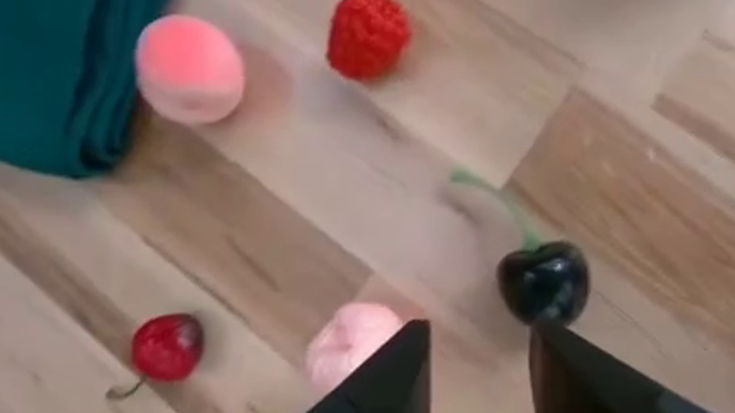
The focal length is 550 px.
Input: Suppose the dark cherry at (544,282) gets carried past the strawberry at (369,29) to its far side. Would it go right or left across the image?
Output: Left
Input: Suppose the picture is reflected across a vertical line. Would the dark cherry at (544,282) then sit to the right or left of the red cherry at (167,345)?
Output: Left
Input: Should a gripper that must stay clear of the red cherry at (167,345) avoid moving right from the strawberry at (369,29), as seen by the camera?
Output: No
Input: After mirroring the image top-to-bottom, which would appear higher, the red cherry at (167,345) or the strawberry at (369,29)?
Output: The red cherry
